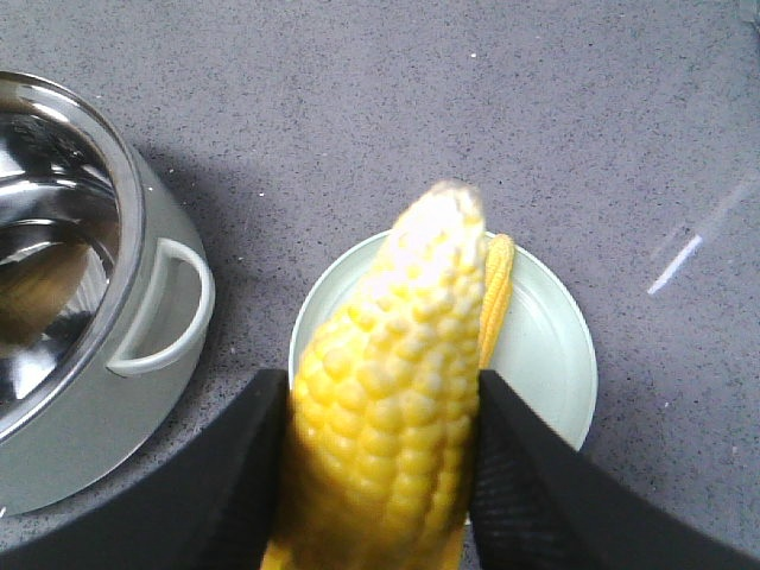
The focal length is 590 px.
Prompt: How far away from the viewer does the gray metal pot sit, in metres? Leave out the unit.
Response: 0.297

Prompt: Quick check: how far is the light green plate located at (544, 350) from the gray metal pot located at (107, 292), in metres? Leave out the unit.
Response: 0.260

